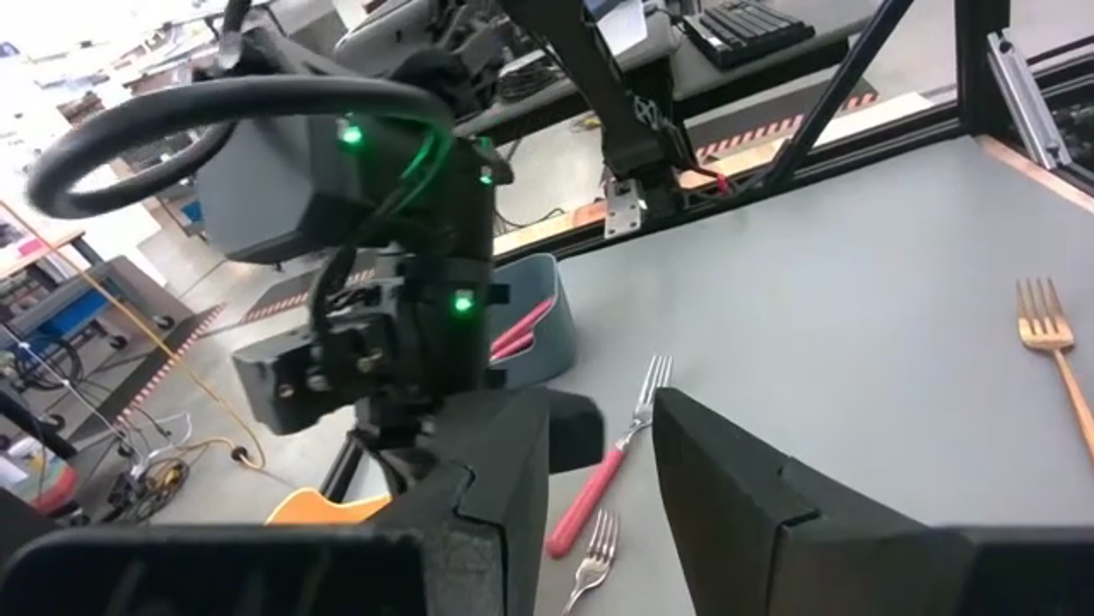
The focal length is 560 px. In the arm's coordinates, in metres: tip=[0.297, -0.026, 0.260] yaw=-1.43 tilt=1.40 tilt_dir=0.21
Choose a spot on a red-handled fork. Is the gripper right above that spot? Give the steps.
Red-handled fork: pixel (564, 536)
Where the gripper would land: below the picture
Error right in the picture ≈ -0.103 m
Error up in the picture ≈ 0.181 m
Picture right, in the arm's axes = (cos(yaw), sin(yaw)) = (cos(-1.43), sin(-1.43)) = (0.140, -0.990)
Picture up, in the arm's axes = (-sin(yaw), cos(yaw)) = (0.990, 0.140)
Move = error right · picture right + error up · picture up = -0.103 · (0.140, -0.990) + 0.181 · (0.990, 0.140) = (0.165, 0.127) m
Target = tip + move = (0.297, -0.026) + (0.165, 0.127) = (0.462, 0.101) m
Distance to move = √(0.165² + 0.127²) = 0.208 m
Lined up (within 0.02 m)? 0.208 ≥ 0.02, so no
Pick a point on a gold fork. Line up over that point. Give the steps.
Gold fork: pixel (1046, 334)
Where the gripper would land: below the picture
Error right in the picture ≈ 0.254 m
Error up in the picture ≈ 0.231 m
Picture right, in the arm's axes = (cos(yaw), sin(yaw)) = (cos(-1.43), sin(-1.43)) = (0.140, -0.990)
Picture up, in the arm's axes = (-sin(yaw), cos(yaw)) = (0.990, 0.140)
Move = error right · picture right + error up · picture up = 0.254 · (0.140, -0.990) + 0.231 · (0.990, 0.140) = (0.264, -0.219) m
Target = tip + move = (0.297, -0.026) + (0.264, -0.219) = (0.561, -0.245) m
Distance to move = √(0.264² + (-0.219)²) = 0.343 m
Lined up to begin with (within 0.02 m)? 0.343 ≥ 0.02, so no
